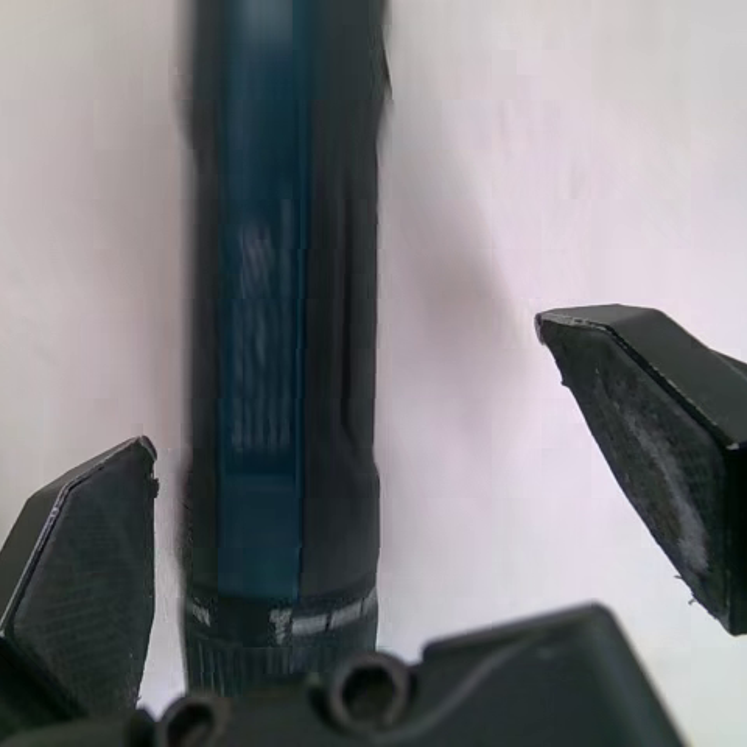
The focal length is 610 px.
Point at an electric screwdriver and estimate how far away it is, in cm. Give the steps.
Position in the image: (290, 81)
Opposite edges: (191, 345), (373, 348)
Span in pixels = sqrt((373 - 191)^2 + (348 - 345)^2) = 182 px
Physical span: about 3.0 cm
Distance = focal length * physical span / span in pixels = 610 * 3.0 / 182 = 10.1 cm
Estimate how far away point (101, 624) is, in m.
0.08
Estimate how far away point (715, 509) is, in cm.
6.5
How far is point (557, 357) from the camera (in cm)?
9.7
